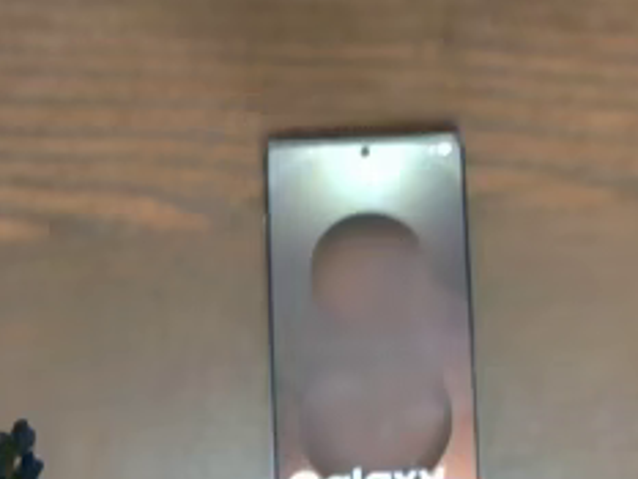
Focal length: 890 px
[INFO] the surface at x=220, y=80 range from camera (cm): 35.2
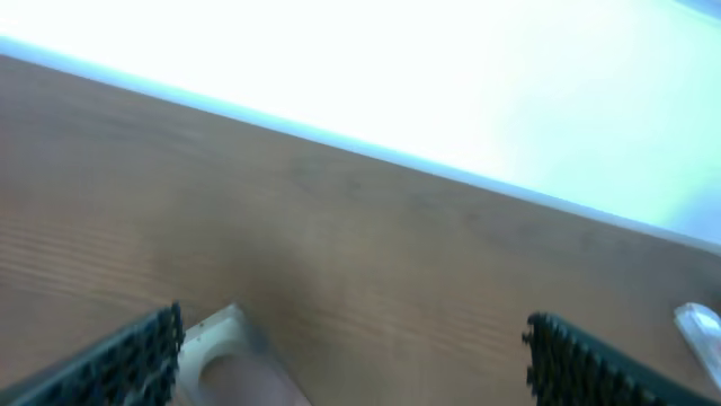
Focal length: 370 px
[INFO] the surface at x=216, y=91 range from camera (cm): 57.3
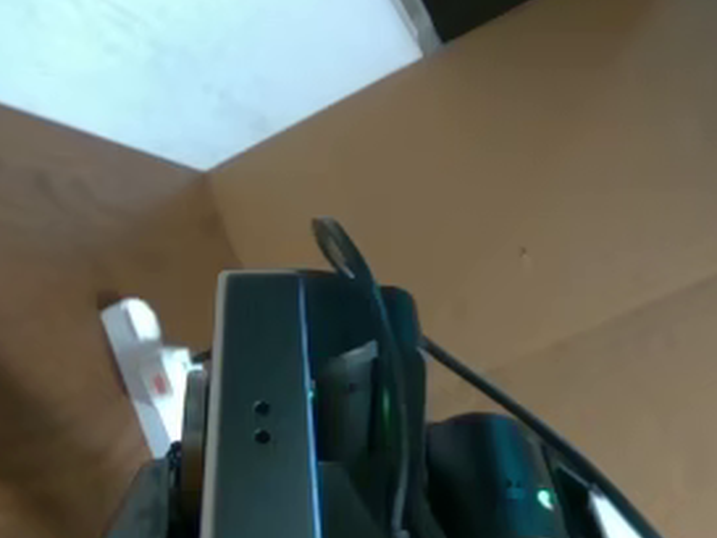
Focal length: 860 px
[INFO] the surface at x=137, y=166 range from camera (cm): 101.3
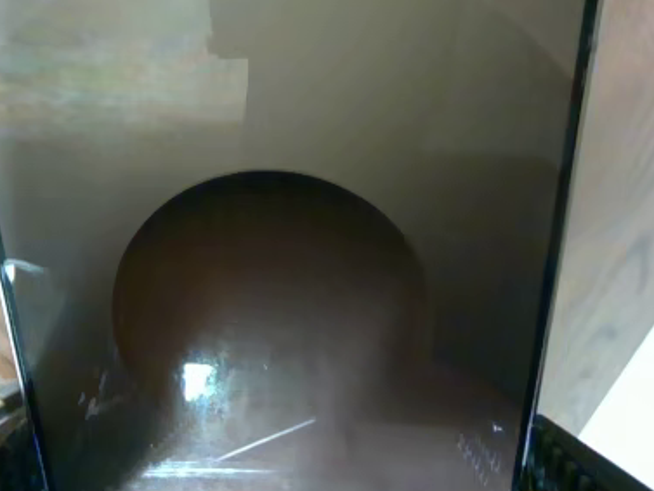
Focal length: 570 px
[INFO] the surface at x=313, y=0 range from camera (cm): 7.0
